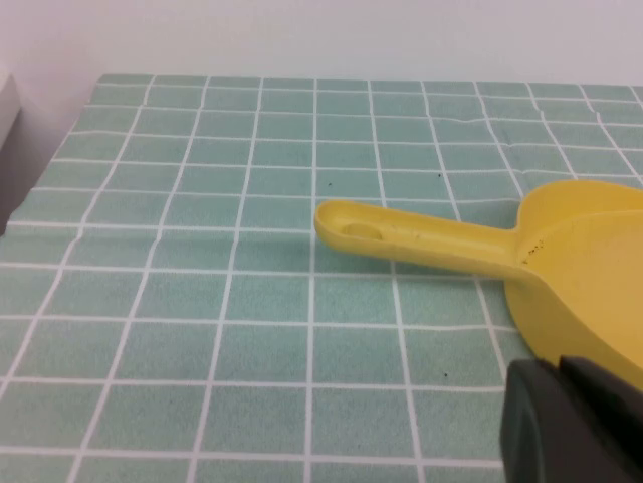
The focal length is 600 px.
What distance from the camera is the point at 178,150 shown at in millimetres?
497

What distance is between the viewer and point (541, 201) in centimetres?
40.2

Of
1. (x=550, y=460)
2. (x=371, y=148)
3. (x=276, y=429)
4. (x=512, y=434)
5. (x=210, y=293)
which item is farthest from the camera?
(x=371, y=148)

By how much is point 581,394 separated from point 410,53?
0.543 meters

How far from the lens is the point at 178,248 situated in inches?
15.79

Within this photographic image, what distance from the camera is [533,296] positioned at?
318mm

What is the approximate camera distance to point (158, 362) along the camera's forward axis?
32.7cm

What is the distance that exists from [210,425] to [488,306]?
0.585ft

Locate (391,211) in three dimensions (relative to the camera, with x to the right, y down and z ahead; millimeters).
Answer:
(38, -20, 319)

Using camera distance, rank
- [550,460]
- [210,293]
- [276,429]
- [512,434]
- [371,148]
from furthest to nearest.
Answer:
1. [371,148]
2. [210,293]
3. [276,429]
4. [512,434]
5. [550,460]

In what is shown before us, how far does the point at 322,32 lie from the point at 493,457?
1.397 ft

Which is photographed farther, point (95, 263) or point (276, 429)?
point (95, 263)

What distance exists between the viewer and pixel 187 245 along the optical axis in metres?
0.404

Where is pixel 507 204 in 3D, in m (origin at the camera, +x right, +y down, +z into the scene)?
(0.140, -0.034, 0.452)

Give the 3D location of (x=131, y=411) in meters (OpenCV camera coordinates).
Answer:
(-0.093, 0.080, 0.303)

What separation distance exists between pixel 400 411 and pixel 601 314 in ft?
0.463

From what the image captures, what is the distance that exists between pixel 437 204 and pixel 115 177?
0.244 metres

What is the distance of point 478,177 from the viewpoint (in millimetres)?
480

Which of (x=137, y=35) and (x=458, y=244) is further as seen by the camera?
(x=137, y=35)

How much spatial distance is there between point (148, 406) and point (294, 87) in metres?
0.380

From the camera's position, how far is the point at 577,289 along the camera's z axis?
0.375 meters

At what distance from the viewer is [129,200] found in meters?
0.441

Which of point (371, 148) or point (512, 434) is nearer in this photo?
point (512, 434)
